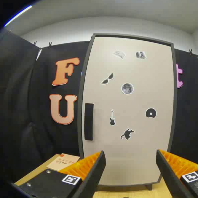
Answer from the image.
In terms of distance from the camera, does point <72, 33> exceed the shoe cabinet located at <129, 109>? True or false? true
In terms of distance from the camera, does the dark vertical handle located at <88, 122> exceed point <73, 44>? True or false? false
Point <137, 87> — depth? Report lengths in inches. 14.5 in, roughly.
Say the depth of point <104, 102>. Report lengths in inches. It's 14.8 in away.
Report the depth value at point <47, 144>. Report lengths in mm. Around 961 mm.
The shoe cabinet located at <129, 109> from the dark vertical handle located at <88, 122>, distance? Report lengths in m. approx 0.147 m
